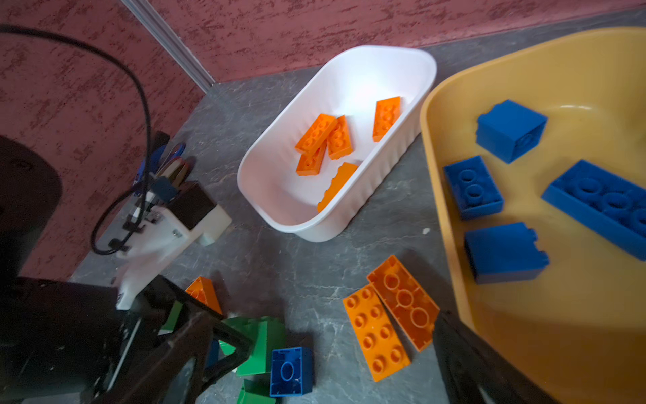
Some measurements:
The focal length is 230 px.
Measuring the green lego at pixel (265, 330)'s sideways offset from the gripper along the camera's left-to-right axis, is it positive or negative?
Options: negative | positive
negative
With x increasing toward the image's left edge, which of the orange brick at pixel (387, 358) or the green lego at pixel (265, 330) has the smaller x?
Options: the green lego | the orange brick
the orange brick
